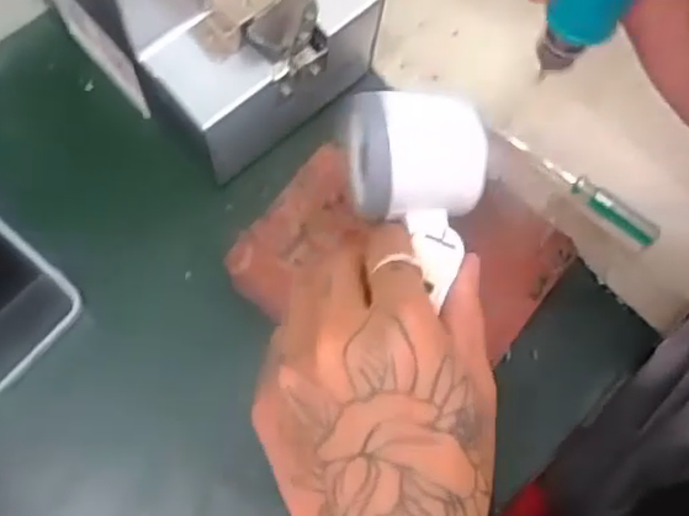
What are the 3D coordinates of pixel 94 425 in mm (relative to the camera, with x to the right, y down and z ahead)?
(-130, 87, 384)

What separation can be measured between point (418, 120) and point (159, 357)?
0.612 feet

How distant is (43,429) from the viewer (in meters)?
0.38

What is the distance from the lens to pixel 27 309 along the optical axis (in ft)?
1.32

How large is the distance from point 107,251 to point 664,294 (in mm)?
316

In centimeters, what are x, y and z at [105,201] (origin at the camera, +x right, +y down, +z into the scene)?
(-14.0, -3.3, 43.5)

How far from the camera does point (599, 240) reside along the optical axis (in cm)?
43.9

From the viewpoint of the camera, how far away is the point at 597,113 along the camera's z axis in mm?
460

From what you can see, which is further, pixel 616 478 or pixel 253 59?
pixel 616 478

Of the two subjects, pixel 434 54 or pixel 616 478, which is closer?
pixel 434 54

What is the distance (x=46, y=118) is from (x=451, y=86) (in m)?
0.25

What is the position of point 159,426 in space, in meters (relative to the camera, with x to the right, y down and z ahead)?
(-0.097, 0.088, 0.388)

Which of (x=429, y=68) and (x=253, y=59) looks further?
(x=429, y=68)

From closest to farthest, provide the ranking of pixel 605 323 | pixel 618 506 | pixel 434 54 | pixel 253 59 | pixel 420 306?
1. pixel 420 306
2. pixel 253 59
3. pixel 605 323
4. pixel 434 54
5. pixel 618 506

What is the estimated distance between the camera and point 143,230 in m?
0.42

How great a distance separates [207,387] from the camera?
1.305 feet

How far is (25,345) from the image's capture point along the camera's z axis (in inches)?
15.59

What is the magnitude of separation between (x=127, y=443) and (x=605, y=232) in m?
0.29

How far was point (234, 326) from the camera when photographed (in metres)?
0.41

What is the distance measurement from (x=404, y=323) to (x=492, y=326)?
0.15 metres

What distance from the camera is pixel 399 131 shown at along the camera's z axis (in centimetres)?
33.2

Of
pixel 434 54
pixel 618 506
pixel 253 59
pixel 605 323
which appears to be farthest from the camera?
pixel 618 506
